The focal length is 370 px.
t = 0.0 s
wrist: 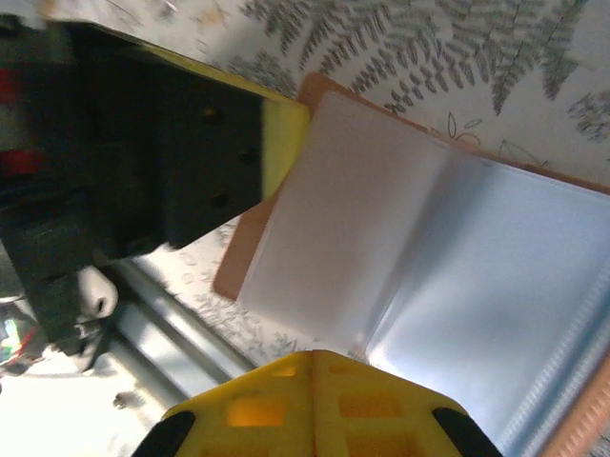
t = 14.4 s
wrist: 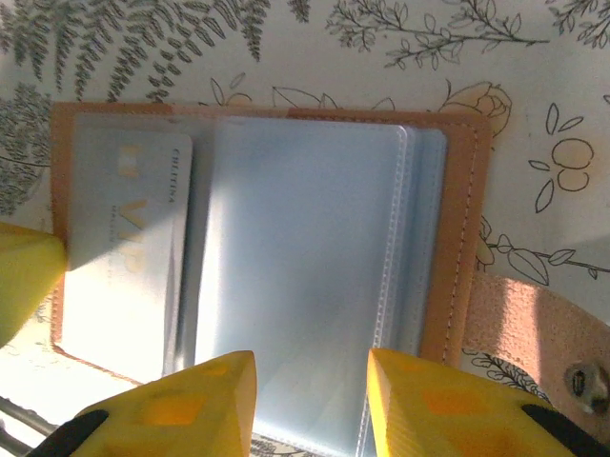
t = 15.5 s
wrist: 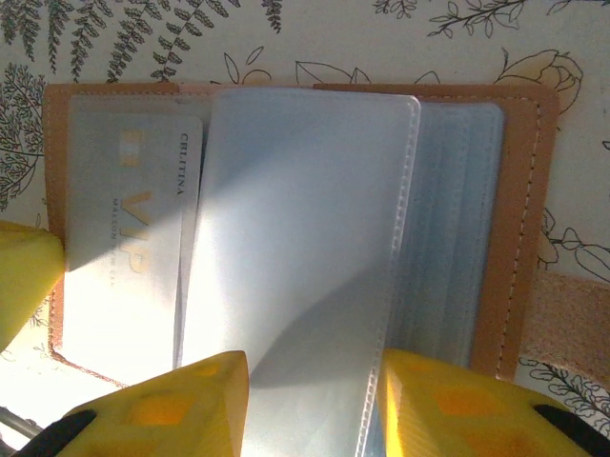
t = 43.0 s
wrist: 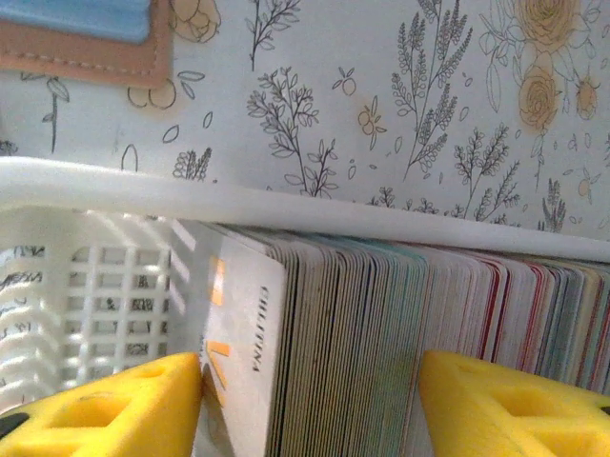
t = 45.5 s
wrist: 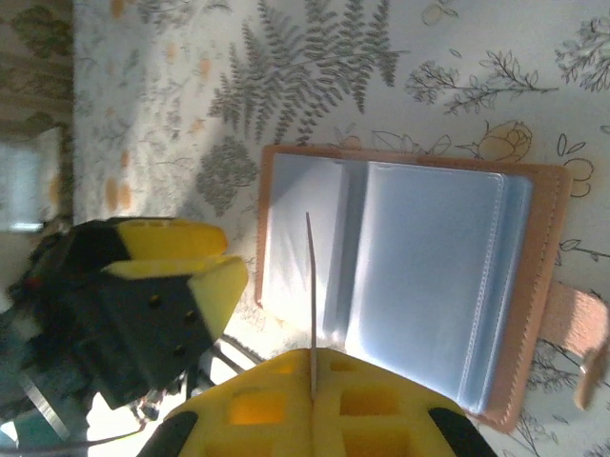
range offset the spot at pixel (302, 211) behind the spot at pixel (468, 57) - 2.2 inches.
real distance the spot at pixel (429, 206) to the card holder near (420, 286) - 1.4 inches.
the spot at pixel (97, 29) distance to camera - 16.6 inches.
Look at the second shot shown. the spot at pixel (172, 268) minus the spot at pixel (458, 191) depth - 1.1 inches.
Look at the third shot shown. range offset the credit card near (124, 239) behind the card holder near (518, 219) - 1.4 inches.
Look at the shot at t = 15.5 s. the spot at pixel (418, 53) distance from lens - 3.7 inches.
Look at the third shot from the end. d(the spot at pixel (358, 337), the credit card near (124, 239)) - 3.2 inches.
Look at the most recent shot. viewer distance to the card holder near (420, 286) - 6.3 inches.
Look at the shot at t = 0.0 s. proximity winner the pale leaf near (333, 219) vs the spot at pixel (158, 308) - The pale leaf near (333, 219).
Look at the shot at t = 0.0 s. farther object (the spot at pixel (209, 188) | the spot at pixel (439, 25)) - The spot at pixel (439, 25).
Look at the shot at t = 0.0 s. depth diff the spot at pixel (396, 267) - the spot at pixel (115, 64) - 2.6 inches.
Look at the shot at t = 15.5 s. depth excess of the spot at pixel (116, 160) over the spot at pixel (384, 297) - 1.3 inches.
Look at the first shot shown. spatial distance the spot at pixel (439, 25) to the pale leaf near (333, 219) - 3.7 inches.
